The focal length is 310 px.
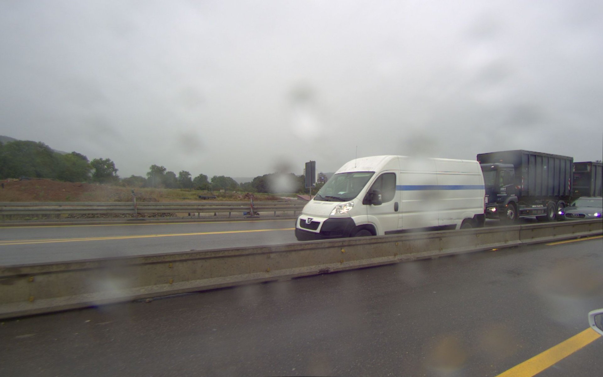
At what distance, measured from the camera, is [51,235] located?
9602 mm

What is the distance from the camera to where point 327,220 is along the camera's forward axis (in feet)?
25.4

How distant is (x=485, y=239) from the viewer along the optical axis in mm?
8489

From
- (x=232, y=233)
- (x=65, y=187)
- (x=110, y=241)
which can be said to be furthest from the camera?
(x=65, y=187)

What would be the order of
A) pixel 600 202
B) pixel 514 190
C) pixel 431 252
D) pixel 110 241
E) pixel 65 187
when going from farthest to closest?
pixel 65 187 → pixel 514 190 → pixel 600 202 → pixel 110 241 → pixel 431 252

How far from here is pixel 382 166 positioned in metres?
7.95

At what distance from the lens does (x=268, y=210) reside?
21.0m

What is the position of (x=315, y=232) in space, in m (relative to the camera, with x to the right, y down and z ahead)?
(0.30, 1.03, 7.82)

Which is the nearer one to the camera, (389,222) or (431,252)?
(431,252)

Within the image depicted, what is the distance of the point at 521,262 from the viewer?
21.9ft

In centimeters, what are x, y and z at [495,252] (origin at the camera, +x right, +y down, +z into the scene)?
(524, 162, 845)

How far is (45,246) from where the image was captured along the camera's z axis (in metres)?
7.61

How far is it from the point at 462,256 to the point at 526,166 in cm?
1261

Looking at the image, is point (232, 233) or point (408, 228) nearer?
point (408, 228)

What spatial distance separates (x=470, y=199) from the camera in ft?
30.6

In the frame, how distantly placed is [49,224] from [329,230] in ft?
38.8

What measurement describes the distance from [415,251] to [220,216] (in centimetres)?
1186

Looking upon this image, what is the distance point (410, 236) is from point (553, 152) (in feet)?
56.7

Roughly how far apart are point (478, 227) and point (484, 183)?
218 cm

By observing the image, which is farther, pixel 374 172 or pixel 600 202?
pixel 600 202

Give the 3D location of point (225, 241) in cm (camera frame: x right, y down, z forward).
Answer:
(-226, 139, 886)

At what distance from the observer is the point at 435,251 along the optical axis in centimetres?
721

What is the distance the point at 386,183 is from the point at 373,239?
5.96 ft
